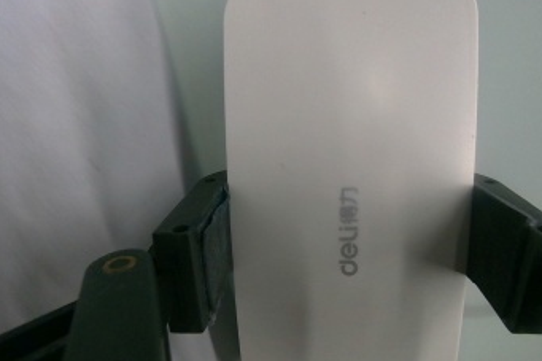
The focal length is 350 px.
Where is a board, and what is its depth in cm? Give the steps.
Position in the image: (352, 65)
Edge pixels: (229, 186), (471, 186)
Size in pixels = 471 - 229 = 242 px
Real size ≈ 6.1 cm
Depth = focal length * real size / size in pixels = 350 * 6.1 / 242 = 8.8 cm
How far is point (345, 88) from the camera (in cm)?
8.4
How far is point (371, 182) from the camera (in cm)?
8.6
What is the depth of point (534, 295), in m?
0.072
